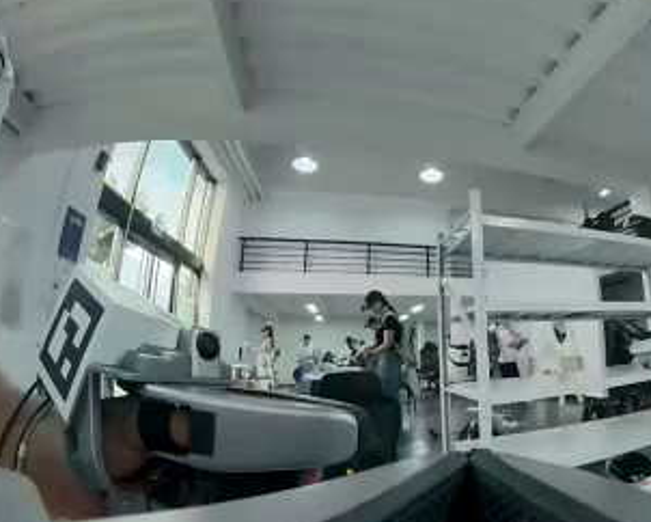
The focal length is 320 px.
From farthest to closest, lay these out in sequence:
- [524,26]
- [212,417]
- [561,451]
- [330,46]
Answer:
1. [330,46]
2. [524,26]
3. [561,451]
4. [212,417]

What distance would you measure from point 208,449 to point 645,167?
364.5cm

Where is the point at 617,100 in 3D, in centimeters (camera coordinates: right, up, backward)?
(188.6, 124.4, -155.4)

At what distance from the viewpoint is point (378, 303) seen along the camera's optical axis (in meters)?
3.186

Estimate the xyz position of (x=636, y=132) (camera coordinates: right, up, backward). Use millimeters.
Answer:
(2349, 1170, -1740)

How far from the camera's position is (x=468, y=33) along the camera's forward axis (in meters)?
1.532

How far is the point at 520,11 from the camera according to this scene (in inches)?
50.80

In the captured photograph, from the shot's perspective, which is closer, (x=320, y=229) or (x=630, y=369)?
(x=630, y=369)

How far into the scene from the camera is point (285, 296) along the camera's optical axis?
8.238 m

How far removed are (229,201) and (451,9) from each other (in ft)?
22.601

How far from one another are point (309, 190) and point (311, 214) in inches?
26.63

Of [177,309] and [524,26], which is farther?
[177,309]

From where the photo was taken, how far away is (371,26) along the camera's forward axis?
1.647m

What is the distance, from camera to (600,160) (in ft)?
6.740

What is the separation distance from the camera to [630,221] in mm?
1522

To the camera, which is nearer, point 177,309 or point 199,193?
point 177,309

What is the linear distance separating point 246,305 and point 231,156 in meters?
3.563

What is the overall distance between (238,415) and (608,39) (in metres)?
2.044

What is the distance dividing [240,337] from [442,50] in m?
7.608

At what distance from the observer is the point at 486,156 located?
7.173 feet

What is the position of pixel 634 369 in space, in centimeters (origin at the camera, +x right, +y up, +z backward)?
(179.6, -65.9, -127.8)

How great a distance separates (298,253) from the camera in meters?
8.130

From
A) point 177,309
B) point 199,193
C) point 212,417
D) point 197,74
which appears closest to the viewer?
point 212,417
